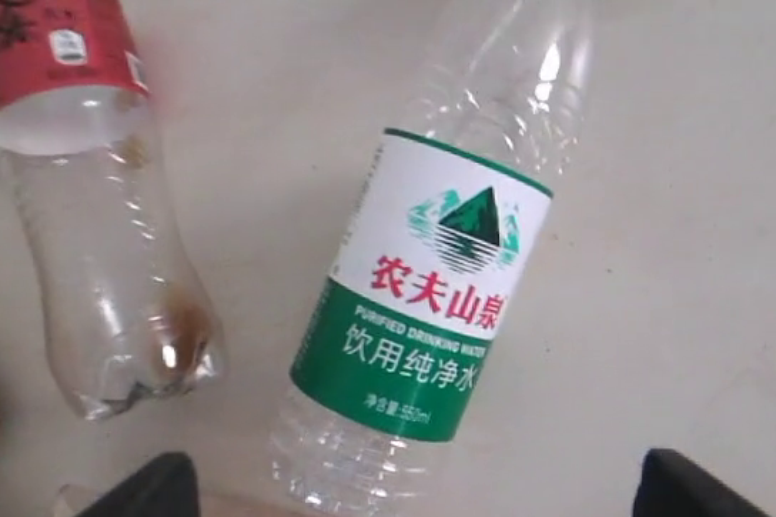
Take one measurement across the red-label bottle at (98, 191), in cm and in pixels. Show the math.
Actual size ≈ 6.2 cm
Opposite edges: (20, 215), (163, 173)
Size in the image = √((163 − 20)² + (215 − 173)²) = 149 px
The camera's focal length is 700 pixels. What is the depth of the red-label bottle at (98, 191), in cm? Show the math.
Distance = focal length × actual size / size in the image = 700 × 6.2 / 149 = 29.1 cm
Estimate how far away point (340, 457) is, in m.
0.231
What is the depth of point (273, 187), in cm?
29.2
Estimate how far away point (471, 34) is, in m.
0.271
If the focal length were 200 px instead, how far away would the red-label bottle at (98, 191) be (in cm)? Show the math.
Distance = focal length × actual size / size in the image = 200 × 6.2 / 149 = 8.3 cm
